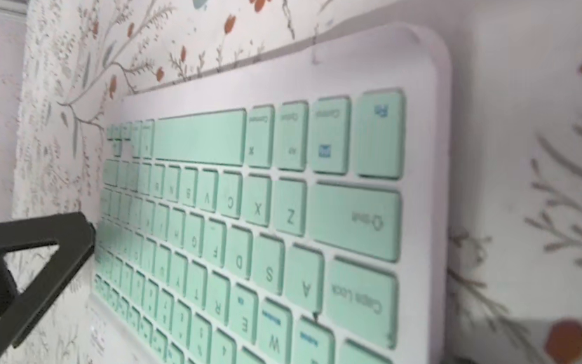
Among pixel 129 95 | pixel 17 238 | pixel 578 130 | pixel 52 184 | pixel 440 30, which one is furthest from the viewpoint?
pixel 52 184

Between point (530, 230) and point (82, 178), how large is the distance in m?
0.325

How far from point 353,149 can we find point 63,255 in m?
0.142

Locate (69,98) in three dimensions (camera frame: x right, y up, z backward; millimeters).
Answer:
(-201, 71, -396)

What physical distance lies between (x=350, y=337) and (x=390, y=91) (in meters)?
0.057

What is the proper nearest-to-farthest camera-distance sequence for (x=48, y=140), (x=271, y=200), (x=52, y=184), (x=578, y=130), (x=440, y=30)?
(x=578, y=130) < (x=440, y=30) < (x=271, y=200) < (x=52, y=184) < (x=48, y=140)

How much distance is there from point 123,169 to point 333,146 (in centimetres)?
17.4

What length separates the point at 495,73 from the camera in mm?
105

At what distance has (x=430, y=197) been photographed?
0.108 meters

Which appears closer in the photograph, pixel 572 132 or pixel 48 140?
pixel 572 132

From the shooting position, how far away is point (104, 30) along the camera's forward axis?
12.77 inches

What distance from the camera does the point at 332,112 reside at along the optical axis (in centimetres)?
13.2

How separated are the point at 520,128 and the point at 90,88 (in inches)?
12.73

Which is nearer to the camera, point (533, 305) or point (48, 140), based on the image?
point (533, 305)

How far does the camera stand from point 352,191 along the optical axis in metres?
0.126

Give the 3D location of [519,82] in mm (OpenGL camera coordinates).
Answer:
(44, 19, -101)

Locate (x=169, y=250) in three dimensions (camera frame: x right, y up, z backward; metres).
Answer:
(-0.056, -0.028, -0.212)

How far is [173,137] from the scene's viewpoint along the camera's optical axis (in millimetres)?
212

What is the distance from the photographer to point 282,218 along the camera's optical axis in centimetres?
14.8

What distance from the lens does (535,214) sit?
99mm

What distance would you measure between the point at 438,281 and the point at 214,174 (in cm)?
9.7

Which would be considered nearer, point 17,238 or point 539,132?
point 539,132

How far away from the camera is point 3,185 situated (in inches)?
26.79
